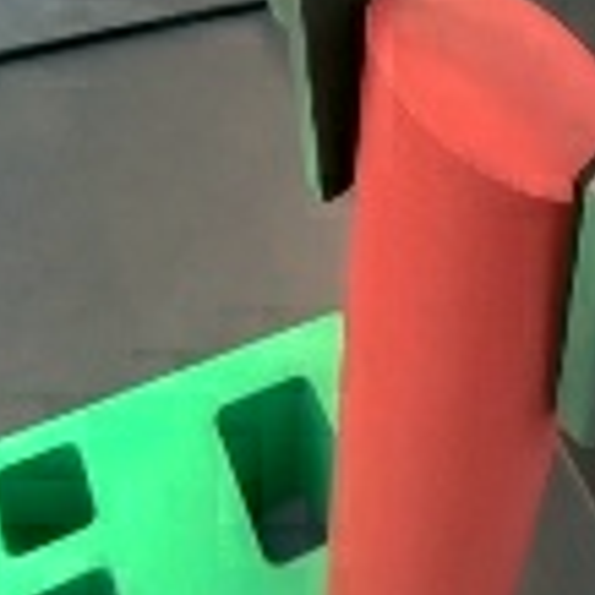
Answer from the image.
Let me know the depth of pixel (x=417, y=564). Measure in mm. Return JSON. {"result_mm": 161}
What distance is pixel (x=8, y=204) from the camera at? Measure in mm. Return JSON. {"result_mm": 423}
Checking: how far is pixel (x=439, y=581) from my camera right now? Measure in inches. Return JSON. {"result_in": 6.4}
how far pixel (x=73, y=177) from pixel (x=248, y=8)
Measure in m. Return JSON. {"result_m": 0.142}
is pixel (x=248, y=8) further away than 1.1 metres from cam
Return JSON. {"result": false}
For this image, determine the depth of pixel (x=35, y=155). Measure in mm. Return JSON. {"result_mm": 443}
